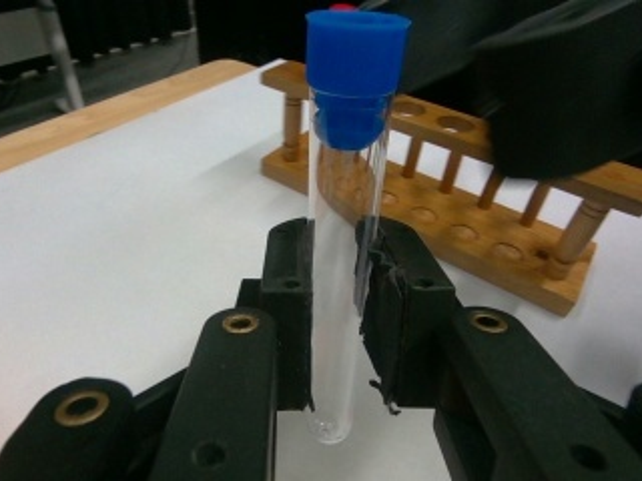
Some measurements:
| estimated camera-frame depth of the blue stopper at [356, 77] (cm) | 6 |
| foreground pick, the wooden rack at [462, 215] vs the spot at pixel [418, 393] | spot at pixel [418, 393] |
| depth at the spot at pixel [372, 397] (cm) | 22 |
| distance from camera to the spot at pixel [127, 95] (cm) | 50 |
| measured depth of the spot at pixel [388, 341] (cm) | 8 |
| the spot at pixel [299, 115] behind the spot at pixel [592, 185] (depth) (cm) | 10 |
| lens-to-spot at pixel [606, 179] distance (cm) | 23 |
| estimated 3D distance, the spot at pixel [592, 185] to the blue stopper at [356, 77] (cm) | 21 |
